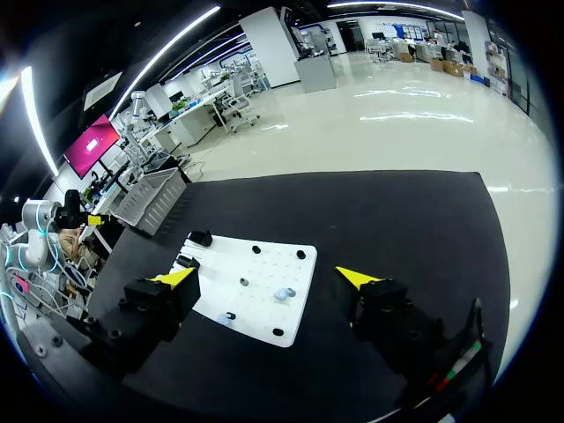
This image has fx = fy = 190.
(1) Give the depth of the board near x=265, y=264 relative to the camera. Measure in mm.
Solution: Maybe 291 mm.
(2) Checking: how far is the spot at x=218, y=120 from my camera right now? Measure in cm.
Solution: Close to 377.3 cm.
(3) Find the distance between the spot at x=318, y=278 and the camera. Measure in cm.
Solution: Depth: 24.8 cm.
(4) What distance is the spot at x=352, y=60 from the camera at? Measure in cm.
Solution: Around 433.0 cm.
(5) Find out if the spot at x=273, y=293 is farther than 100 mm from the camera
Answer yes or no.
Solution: yes
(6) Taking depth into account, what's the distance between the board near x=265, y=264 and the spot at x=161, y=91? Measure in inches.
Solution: The distance is about 270.6 in.
